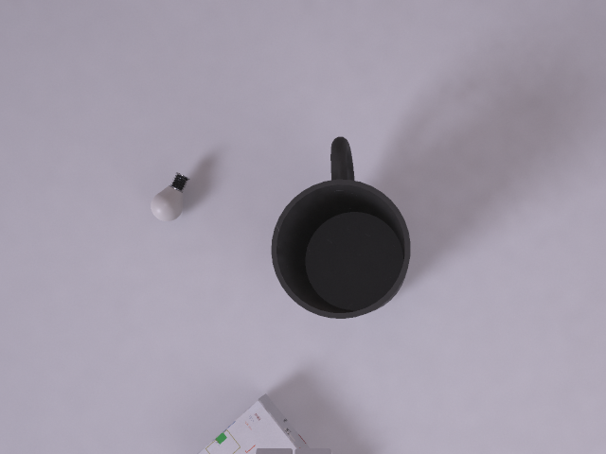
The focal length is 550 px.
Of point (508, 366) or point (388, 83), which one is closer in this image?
point (508, 366)

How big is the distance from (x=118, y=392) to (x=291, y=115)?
0.801 feet

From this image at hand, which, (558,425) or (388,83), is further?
(388,83)

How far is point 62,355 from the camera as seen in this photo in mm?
432

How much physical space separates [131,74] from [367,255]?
0.240 m

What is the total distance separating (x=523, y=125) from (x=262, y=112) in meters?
0.195

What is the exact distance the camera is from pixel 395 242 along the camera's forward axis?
0.396m

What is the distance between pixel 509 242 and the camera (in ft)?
1.265

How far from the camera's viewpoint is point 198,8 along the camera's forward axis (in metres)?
0.451

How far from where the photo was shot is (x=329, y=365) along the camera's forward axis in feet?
1.300

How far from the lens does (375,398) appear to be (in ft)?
1.272

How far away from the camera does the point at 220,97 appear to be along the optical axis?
0.438m

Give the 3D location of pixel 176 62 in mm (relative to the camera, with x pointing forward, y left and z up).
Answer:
(448, 100, 131)

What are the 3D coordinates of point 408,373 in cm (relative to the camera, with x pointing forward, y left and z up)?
(38.6, -7.4, -10.3)

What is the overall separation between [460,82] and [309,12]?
131 millimetres

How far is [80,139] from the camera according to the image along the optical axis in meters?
0.453
